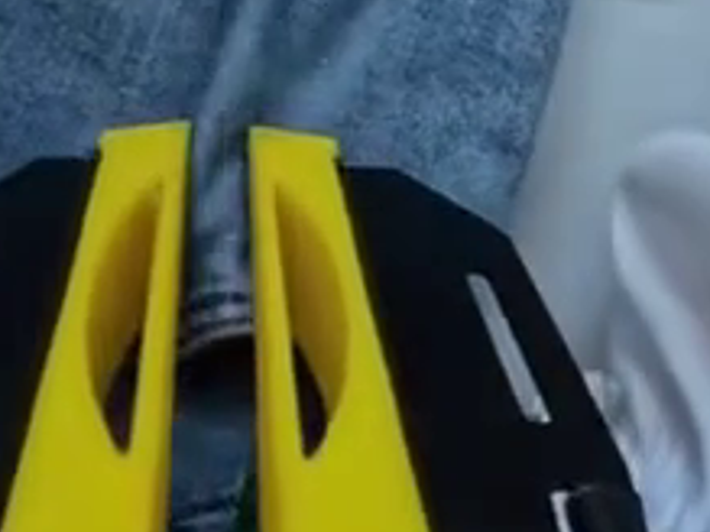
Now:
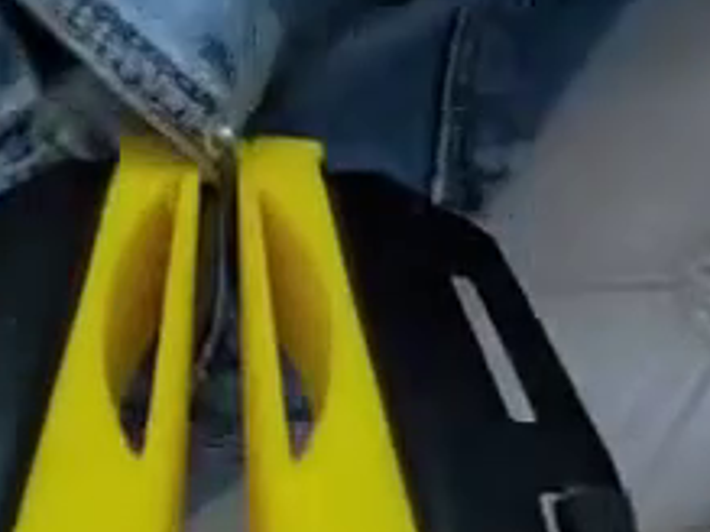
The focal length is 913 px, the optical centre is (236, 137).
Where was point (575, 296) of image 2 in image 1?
hidden
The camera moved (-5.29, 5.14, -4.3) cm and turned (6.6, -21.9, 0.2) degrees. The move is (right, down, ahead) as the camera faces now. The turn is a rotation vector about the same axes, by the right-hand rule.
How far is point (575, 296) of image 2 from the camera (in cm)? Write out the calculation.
In image 1: hidden, so can't triangulate
Depth by eye ≈ 21.3 cm
